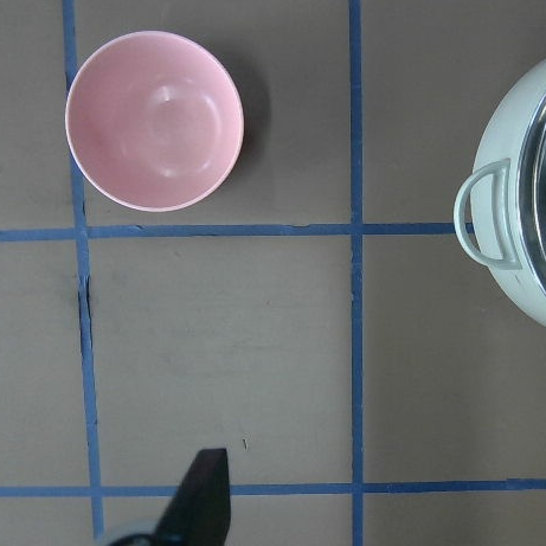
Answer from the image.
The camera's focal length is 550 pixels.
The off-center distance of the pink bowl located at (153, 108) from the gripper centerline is 7.0 inches to the left.
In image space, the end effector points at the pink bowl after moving up.
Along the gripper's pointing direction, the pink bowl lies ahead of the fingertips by 12.4 inches.
